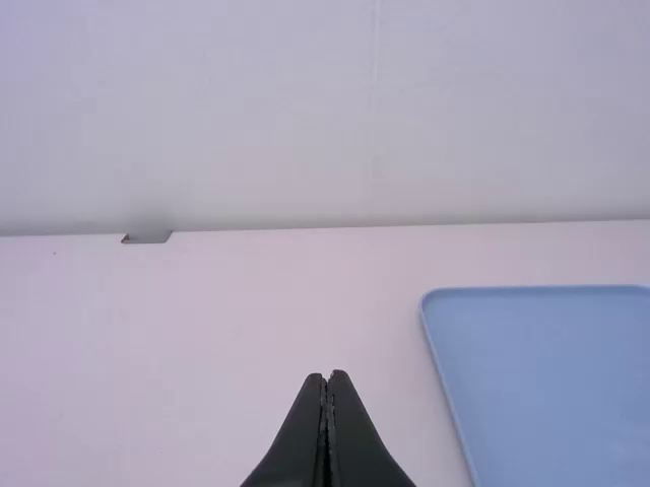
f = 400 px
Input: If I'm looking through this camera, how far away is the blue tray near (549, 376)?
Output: Close to 33.7 cm.
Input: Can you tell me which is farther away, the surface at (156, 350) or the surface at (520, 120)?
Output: Probably the surface at (520, 120).
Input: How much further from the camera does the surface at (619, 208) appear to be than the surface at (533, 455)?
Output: Something like 32.5 cm.
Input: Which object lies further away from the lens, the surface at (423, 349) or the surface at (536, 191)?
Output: I'd go with the surface at (536, 191).
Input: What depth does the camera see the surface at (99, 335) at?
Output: The camera is 39.5 cm from the surface at (99, 335).
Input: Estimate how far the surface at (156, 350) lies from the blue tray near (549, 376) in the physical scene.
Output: About 35.4 cm, straight-line.
